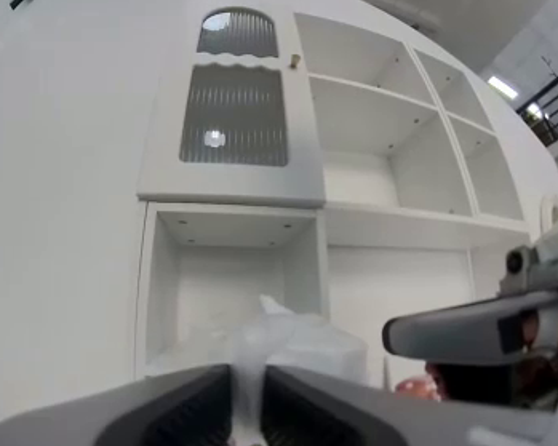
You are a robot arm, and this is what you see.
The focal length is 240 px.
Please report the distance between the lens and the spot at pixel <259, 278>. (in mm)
584
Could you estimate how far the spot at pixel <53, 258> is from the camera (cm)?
46.6
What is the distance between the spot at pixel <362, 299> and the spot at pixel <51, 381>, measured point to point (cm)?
85.8
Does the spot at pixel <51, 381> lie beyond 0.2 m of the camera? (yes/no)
yes
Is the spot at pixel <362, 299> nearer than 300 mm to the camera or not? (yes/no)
no
